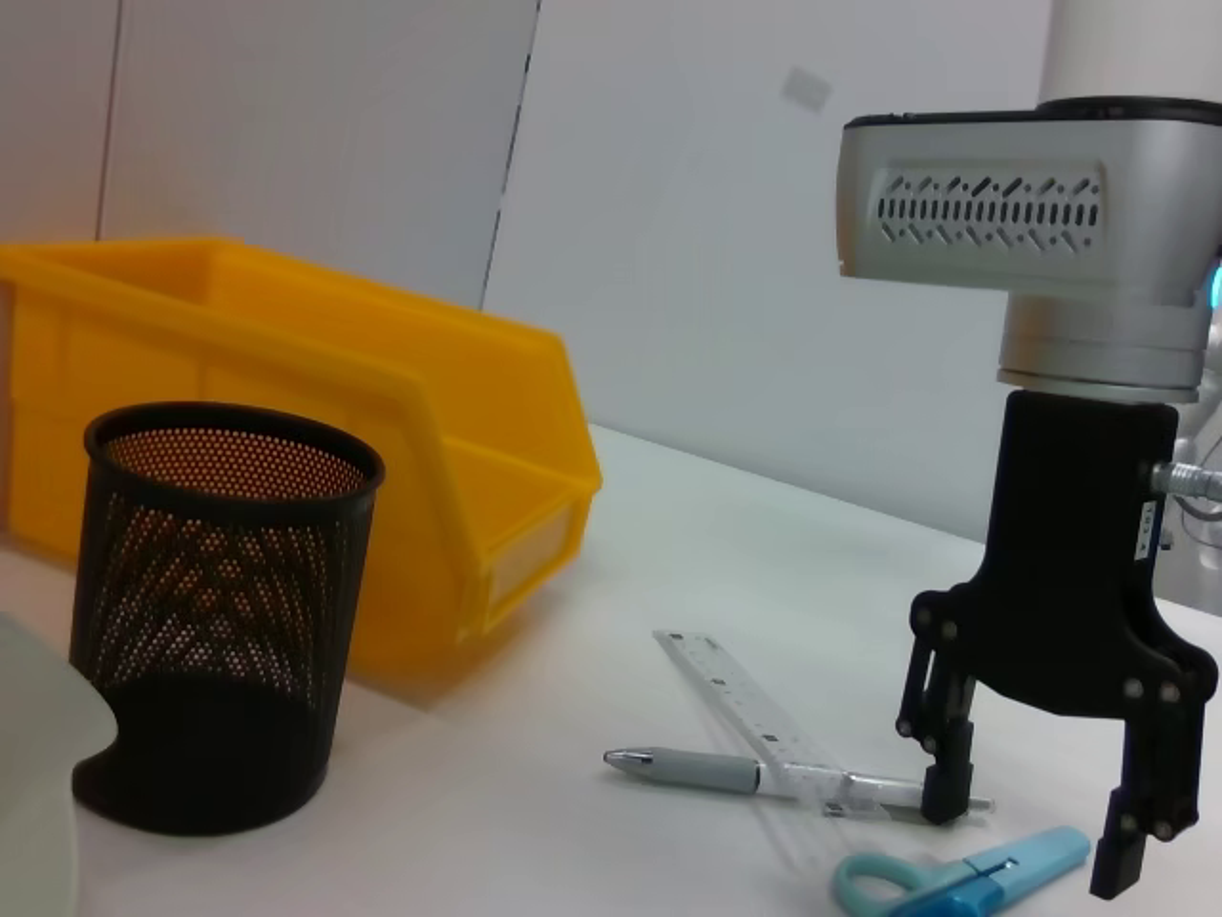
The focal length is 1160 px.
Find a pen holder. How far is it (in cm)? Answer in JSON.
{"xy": [226, 514], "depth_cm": 30.2}
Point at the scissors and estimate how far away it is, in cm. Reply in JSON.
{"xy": [990, 879], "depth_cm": 38.8}
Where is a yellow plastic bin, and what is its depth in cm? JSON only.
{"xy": [461, 392], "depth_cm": 53.3}
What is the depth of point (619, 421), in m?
0.87
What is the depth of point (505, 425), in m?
0.53
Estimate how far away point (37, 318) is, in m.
0.44
